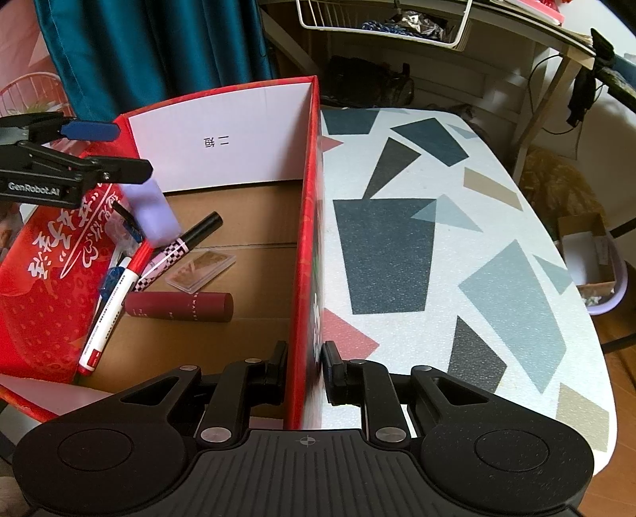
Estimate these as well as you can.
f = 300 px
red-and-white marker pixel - (109,310)
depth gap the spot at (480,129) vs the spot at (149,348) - 0.652m.
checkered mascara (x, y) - (179,249)
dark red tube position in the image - (179,306)
